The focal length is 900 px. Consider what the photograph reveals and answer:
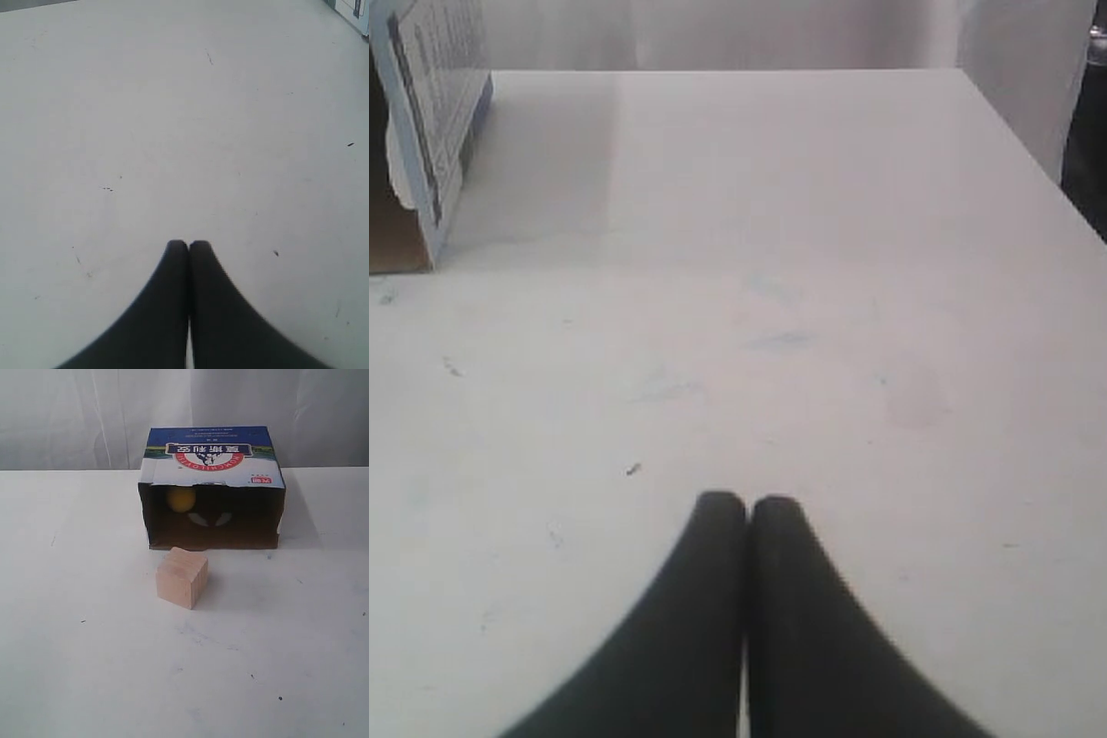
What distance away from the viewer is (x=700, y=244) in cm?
49.4

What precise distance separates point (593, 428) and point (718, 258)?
14.6 centimetres

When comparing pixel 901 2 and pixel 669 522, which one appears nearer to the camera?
pixel 669 522

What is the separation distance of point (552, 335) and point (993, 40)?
515mm

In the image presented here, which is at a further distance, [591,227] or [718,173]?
[718,173]

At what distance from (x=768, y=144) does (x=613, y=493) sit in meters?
0.331

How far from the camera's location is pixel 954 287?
462 mm

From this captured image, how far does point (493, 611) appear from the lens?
30.3 cm

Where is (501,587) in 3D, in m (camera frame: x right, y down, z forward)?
(-0.080, 0.073, 0.311)

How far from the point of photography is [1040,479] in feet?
1.159

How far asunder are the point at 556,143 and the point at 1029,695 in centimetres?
45.3

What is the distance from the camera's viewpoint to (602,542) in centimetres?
32.5

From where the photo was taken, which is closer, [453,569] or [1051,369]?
[453,569]

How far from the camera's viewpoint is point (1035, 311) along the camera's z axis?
0.447m

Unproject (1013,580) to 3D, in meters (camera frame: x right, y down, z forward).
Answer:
(0.095, 0.072, 0.315)

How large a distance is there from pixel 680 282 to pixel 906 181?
18.4 centimetres

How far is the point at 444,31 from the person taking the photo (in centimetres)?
51.5

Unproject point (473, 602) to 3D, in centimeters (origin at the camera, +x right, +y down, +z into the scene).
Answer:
(-8.7, 7.7, 30.6)

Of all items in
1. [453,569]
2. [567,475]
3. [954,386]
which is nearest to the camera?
[453,569]

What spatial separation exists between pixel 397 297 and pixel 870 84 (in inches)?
16.21

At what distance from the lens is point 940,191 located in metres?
0.551

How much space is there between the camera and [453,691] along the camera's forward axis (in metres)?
0.280

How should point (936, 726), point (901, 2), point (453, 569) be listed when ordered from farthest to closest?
point (901, 2) → point (453, 569) → point (936, 726)
